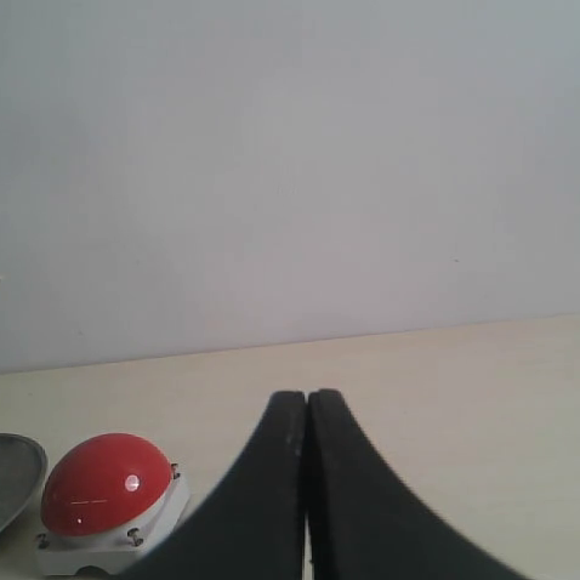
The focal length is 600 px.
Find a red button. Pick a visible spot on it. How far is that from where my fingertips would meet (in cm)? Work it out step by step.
Where the fingertips would meet: at (307, 436), depth ≈ 12.0 cm
Red button: at (112, 476), depth ≈ 41.3 cm
Forward = object depth - fingertip depth = 41.3 - 12.0 = 29.3 cm
Right of the fingertips ≈ -13.0 cm
Down from the fingertips ≈ 10.8 cm
Distance = √(forward² + right² + down²) = √(29.3² + (-13.0)² + 10.8²) = 33.8 cm
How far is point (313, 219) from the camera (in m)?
0.69
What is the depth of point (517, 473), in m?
0.47
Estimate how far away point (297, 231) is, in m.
0.70
